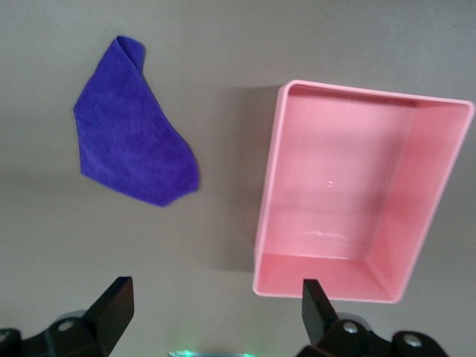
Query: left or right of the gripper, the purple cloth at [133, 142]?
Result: Left.
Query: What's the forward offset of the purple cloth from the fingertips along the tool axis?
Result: 30.2 cm.
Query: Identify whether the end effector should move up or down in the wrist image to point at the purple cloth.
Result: Up.
